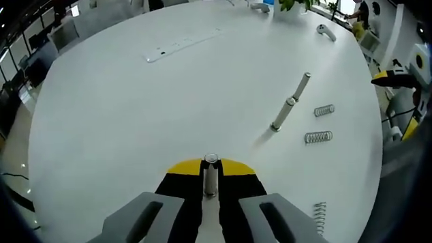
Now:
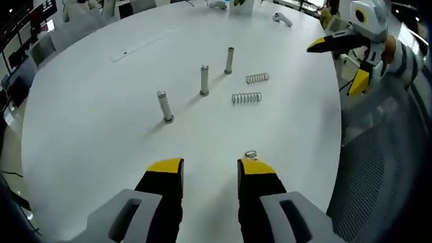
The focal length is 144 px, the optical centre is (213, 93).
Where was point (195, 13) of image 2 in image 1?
[235, 14]
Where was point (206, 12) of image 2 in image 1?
[247, 14]
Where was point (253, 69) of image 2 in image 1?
[317, 96]
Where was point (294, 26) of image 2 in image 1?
[337, 41]
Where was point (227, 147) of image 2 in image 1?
[299, 198]
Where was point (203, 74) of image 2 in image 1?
[285, 110]
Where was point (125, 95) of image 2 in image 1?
[168, 118]
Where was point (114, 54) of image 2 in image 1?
[147, 53]
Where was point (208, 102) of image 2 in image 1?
[280, 141]
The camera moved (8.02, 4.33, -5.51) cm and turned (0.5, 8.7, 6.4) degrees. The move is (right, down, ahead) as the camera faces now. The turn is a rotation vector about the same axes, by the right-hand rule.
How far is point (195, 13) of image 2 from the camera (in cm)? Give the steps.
Same point in image 1: (235, 14)
Lens distortion: too large to triangulate
Depth by eye ≈ 69.8 cm
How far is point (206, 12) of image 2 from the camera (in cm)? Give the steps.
Same point in image 1: (247, 14)
Lens distortion: too large to triangulate
Depth by eye ≈ 72.3 cm
